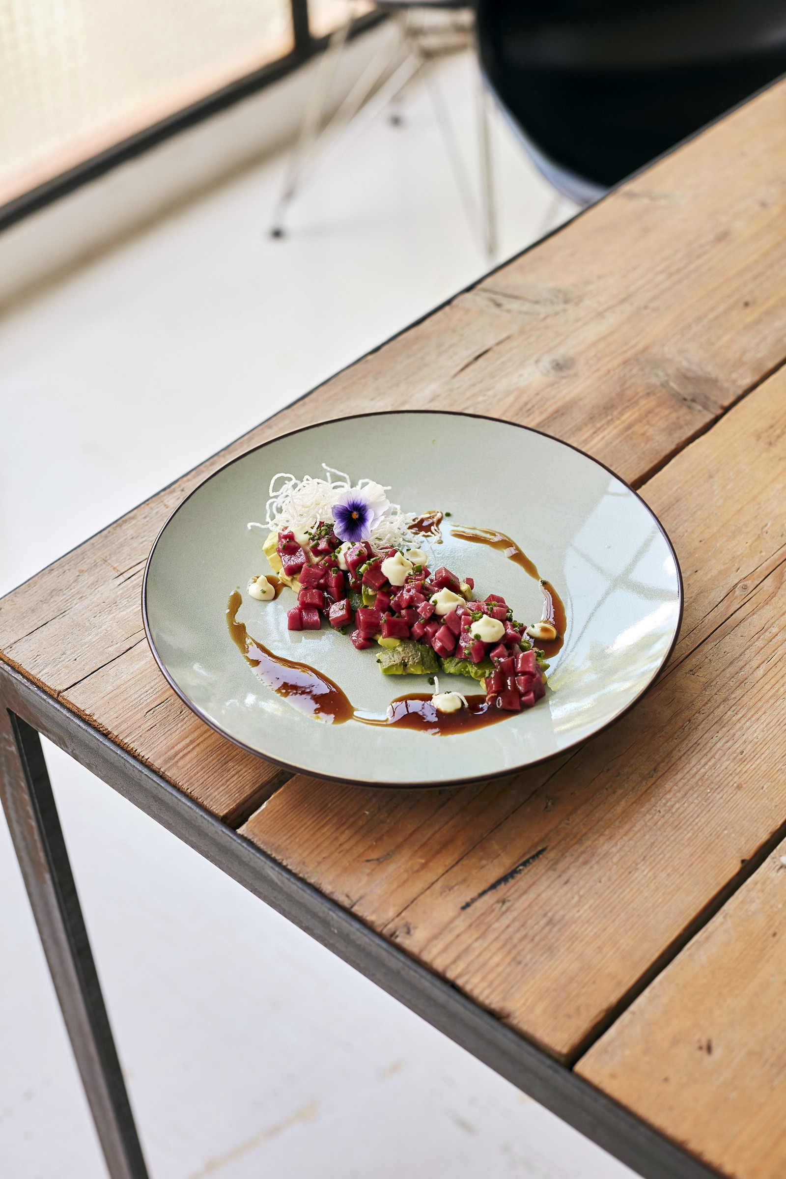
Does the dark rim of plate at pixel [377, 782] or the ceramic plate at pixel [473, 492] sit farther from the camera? It would be the ceramic plate.
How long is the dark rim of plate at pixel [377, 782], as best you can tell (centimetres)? Approximately 25.5 centimetres.
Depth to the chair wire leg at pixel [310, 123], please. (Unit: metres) I'd say 2.384 metres.
